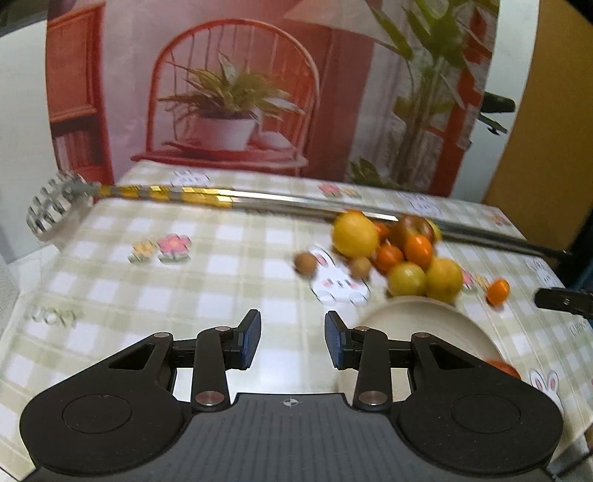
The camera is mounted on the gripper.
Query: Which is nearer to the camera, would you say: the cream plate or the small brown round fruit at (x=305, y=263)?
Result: The cream plate
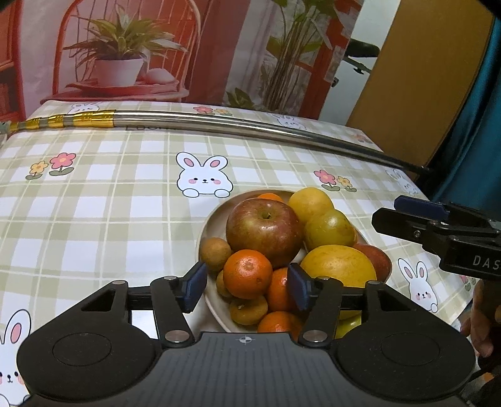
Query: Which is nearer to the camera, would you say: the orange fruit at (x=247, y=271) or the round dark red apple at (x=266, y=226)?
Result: The orange fruit
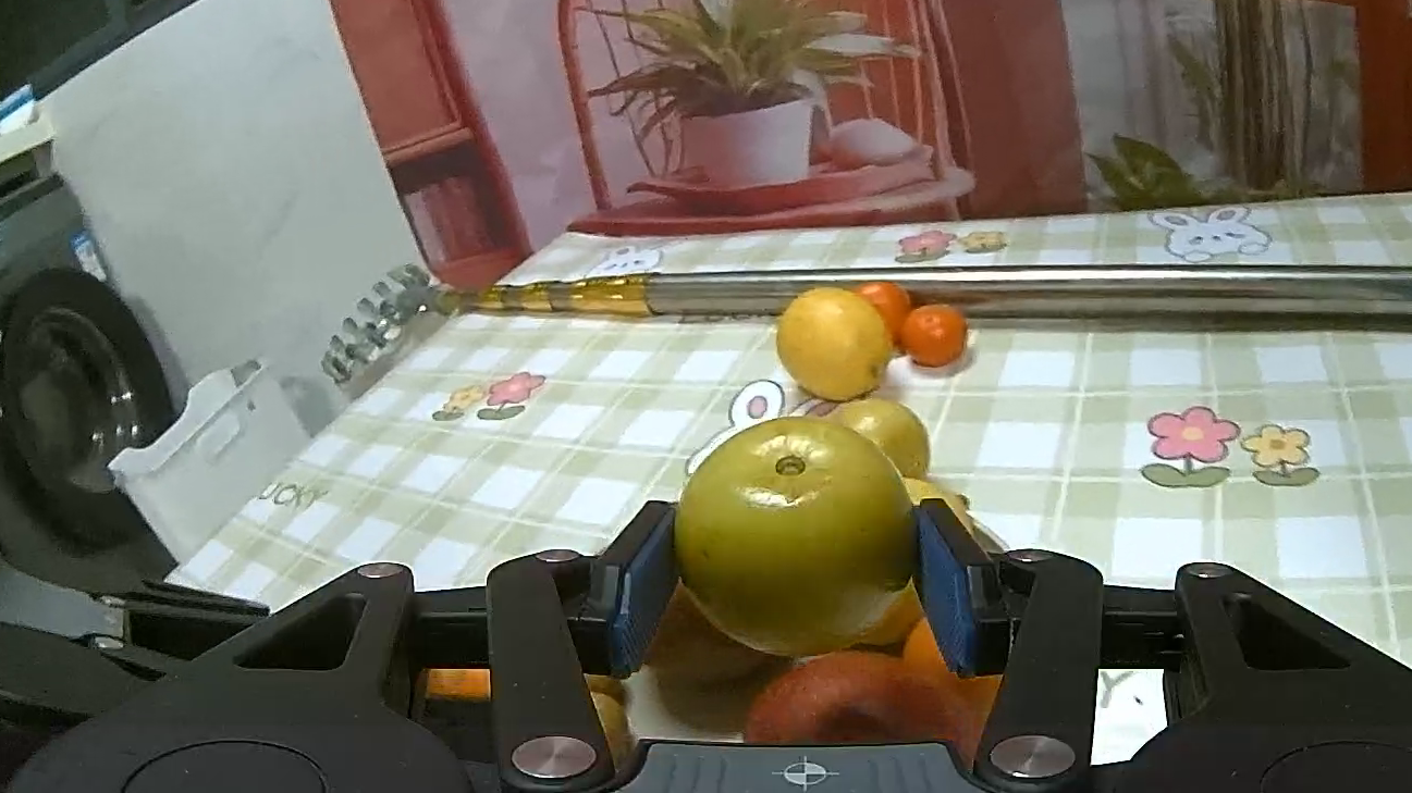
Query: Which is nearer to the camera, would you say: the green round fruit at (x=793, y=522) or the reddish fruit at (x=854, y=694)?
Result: The green round fruit
